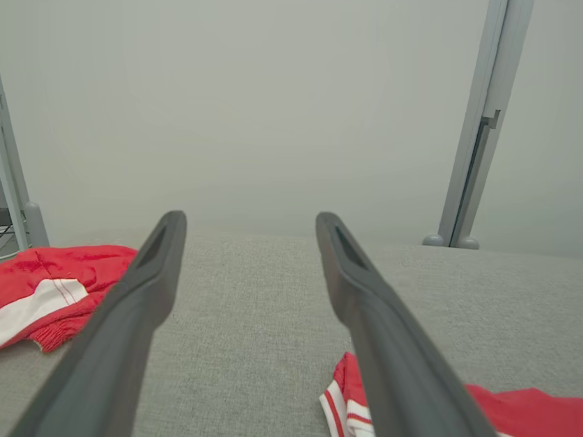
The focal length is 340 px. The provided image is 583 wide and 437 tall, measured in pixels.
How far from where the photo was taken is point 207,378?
0.246 meters

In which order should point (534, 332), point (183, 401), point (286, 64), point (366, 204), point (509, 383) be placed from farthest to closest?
point (366, 204) → point (286, 64) → point (534, 332) → point (509, 383) → point (183, 401)

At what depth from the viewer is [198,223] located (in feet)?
2.548

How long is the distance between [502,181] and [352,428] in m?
0.634

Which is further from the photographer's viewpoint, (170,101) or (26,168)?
(26,168)

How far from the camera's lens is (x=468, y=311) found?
32.5cm

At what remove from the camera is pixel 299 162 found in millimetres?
700

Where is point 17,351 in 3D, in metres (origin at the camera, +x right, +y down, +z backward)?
(-0.222, 0.109, -0.257)

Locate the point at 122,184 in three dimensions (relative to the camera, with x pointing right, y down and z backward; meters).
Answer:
(-0.392, -0.080, -0.753)

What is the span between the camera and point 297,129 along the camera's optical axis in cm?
67.0

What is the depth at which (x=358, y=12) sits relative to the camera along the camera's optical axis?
574 mm

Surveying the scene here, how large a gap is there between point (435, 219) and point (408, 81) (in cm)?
28.9

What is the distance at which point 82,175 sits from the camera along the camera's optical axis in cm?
75.4

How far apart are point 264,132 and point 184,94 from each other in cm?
17.9

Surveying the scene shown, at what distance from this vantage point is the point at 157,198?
763 mm

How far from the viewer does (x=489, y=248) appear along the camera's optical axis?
0.749m

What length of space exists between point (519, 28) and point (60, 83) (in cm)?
87.9

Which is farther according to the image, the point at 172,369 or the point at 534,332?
the point at 534,332

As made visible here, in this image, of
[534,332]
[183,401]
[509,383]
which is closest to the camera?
[183,401]

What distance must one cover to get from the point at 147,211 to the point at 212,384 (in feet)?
2.045

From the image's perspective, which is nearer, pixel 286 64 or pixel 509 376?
pixel 509 376

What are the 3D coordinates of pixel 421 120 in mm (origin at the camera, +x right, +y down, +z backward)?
(241, -185, -646)

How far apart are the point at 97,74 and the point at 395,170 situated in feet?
2.096
